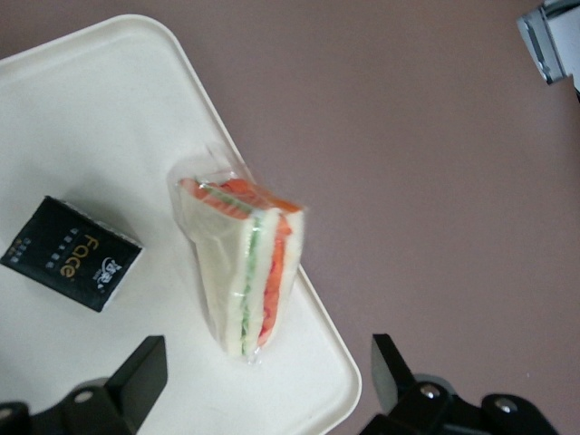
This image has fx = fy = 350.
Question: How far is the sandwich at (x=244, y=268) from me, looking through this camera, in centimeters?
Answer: The sandwich at (x=244, y=268) appears at a camera distance of 21.5 cm.

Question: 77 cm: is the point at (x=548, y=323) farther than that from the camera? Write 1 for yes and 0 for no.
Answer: 0

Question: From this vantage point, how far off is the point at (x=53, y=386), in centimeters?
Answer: The point at (x=53, y=386) appears at a camera distance of 26.2 cm.

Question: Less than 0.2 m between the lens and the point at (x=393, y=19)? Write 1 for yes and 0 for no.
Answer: 0

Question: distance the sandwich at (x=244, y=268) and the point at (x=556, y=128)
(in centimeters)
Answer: The real-world distance between the sandwich at (x=244, y=268) and the point at (x=556, y=128) is approximately 38.5 cm.

